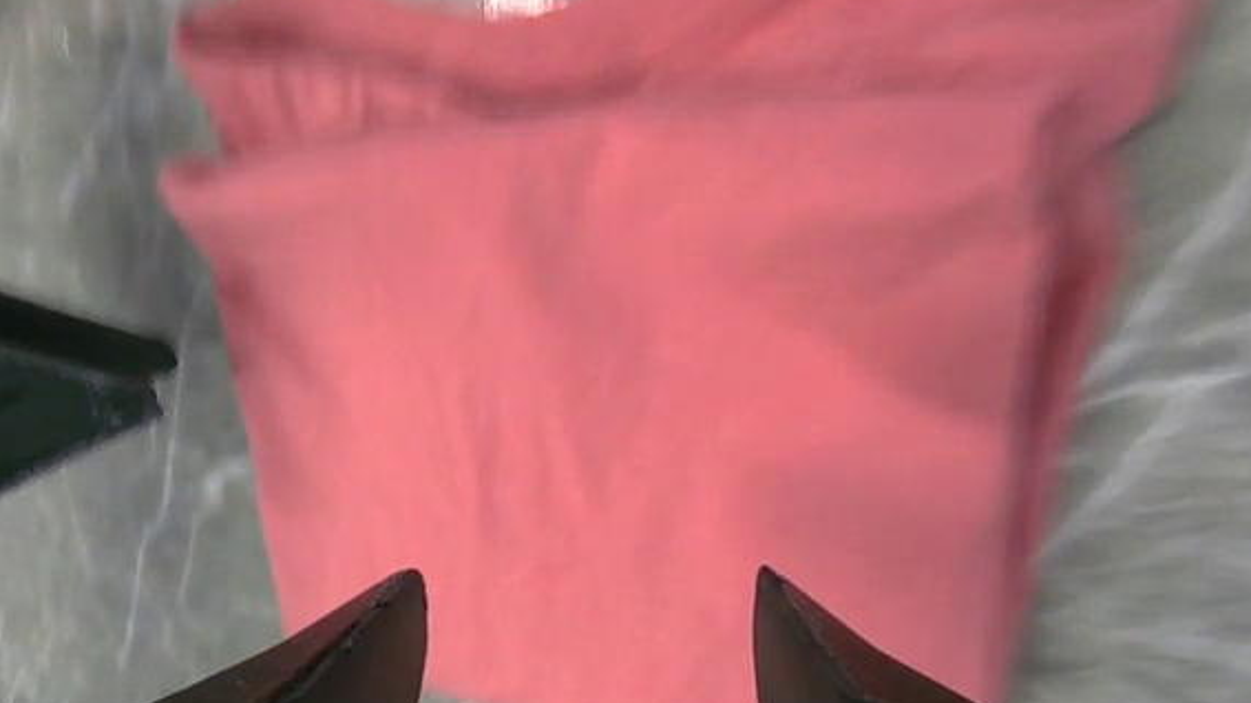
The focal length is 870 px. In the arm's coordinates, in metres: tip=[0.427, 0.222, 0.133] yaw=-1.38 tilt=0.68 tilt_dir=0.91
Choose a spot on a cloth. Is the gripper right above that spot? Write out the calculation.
Cloth: at (655, 288)
Where the gripper would land: (769, 433)
Offset right in the image ≈ -0.032 m
Offset up in the image ≈ 0.035 m
Image right, in the arm's axes = (cos(yaw), sin(yaw)) = (cos(-1.38), sin(-1.38)) = (0.190, -0.982)
Image up, in the arm's axes = (-sin(yaw), cos(yaw)) = (0.982, 0.190)
Move = offset right · image right + offset up · image up = -0.032 · (0.190, -0.982) + 0.035 · (0.982, 0.190) = (0.028, 0.038) m
Goal = tip + move = (0.427, 0.222) + (0.028, 0.038) = (0.455, 0.260) m
Length of the move = √(0.028² + 0.038²) = 0.047 m
Lined up (within 0.02 m)? 0.047 ≥ 0.02, so no
